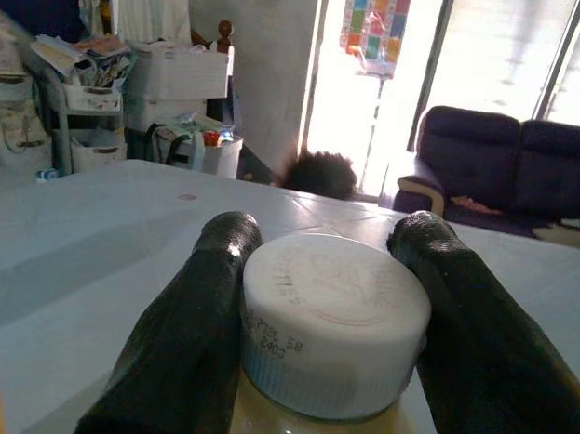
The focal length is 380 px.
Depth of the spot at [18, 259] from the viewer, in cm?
31.7 centimetres or so.
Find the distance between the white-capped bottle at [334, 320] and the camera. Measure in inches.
About 2.5 inches.
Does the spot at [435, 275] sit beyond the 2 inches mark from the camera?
yes
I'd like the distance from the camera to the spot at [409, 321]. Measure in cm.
It's about 6.6 centimetres away.
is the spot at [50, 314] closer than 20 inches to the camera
yes
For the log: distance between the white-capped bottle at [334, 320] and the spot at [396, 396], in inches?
0.8 inches
